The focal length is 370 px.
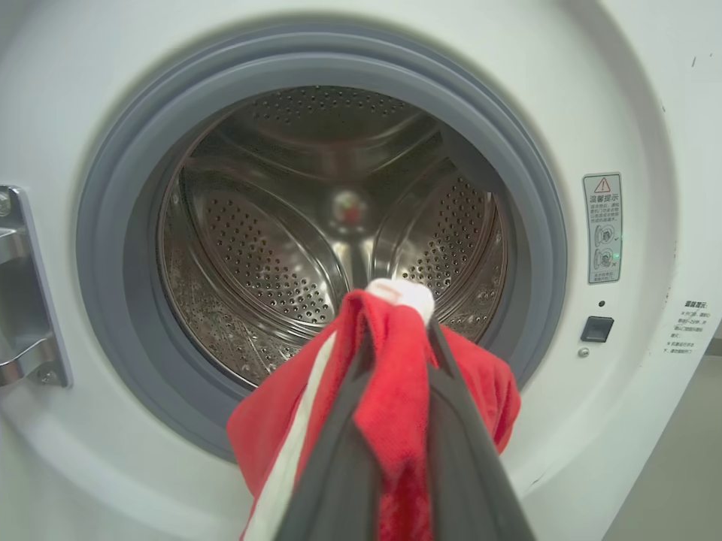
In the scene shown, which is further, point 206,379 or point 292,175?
point 292,175

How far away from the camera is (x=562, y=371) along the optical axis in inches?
10.96

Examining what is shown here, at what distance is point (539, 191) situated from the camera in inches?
8.69

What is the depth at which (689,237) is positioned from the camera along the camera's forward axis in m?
0.22

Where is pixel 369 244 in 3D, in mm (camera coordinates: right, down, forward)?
(14, -41, 587)

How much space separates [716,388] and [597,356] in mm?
1071

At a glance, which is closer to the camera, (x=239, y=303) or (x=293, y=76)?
(x=293, y=76)

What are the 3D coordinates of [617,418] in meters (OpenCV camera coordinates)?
(0.206, 0.120, 0.275)

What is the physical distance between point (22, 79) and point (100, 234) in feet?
0.28

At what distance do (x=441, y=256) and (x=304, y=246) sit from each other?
0.21 m

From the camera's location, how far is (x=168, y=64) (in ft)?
0.63

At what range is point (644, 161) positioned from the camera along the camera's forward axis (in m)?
0.21

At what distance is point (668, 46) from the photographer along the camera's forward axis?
177 mm

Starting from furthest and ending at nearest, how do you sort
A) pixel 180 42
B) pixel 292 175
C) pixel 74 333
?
1. pixel 292 175
2. pixel 74 333
3. pixel 180 42

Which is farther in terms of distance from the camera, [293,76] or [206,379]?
[206,379]

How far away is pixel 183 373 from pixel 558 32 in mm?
341

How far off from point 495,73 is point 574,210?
102 millimetres

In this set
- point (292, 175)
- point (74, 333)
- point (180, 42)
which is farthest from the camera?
point (292, 175)

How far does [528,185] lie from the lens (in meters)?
0.22

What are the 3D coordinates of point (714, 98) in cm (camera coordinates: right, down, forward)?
(20.7, -10.2, 18.7)

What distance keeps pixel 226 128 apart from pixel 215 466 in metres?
0.38

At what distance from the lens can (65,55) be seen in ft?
0.62

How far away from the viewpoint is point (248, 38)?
7.47 inches
